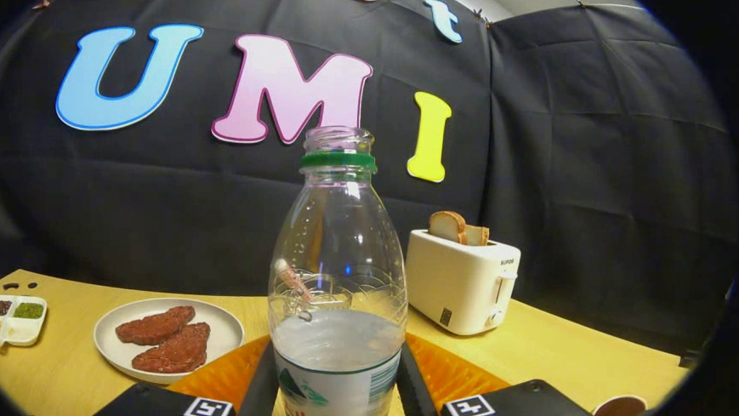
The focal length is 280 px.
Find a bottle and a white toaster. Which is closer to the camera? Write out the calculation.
Bottle: at (337, 295), depth ≈ 9.9 cm
White toaster: at (461, 276), depth ≈ 38.7 cm
Comparison: 9.9 < 38.7
Closer: bottle
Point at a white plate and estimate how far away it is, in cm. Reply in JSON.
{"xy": [227, 329], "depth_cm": 32.5}
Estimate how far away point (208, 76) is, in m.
0.434
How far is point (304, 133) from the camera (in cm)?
55.7
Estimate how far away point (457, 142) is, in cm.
83.8
